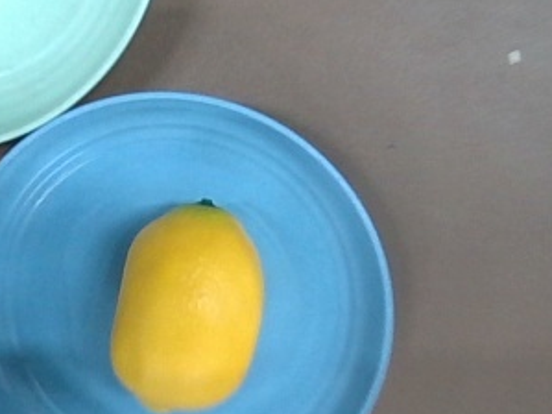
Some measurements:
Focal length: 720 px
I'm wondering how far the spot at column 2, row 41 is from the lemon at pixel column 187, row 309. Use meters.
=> about 0.147 m
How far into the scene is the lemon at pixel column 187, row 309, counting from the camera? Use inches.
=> about 10.9 in
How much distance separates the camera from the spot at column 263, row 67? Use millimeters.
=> about 323 mm
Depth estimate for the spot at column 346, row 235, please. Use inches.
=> about 12.4 in
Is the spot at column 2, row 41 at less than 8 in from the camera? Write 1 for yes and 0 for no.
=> 0
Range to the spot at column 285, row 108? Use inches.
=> about 12.8 in
